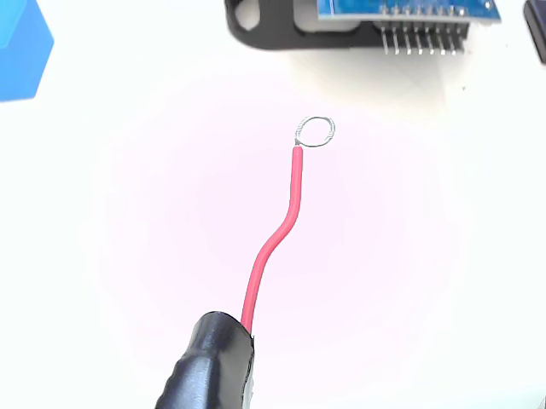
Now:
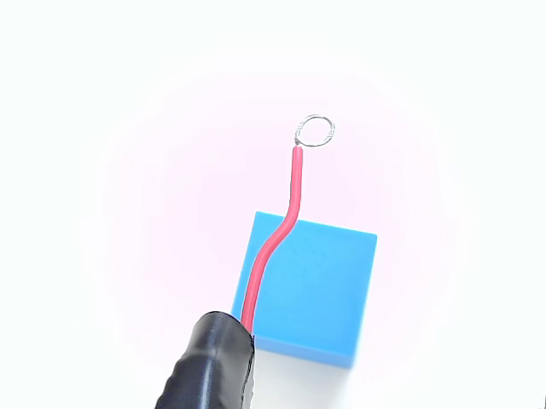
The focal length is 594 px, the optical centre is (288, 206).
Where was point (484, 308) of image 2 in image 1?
[126, 44]
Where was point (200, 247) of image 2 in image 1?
out of view
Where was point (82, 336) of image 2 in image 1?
out of view
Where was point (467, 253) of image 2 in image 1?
[117, 19]
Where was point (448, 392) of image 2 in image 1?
[98, 95]
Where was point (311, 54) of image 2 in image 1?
out of view
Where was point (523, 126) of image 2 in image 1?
out of view
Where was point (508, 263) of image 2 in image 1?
[146, 17]
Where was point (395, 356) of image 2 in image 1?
[63, 83]
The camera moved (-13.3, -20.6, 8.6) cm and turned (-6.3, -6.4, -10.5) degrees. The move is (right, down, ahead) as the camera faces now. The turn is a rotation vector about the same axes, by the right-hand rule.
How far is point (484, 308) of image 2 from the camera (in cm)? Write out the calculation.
In image 1: (126, 44)
Lens distortion: too large to triangulate
Estimated depth ≈ 26.0 cm
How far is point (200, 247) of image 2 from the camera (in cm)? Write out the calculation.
In image 1: out of view, so can't triangulate
Estimated depth ≈ 28.4 cm
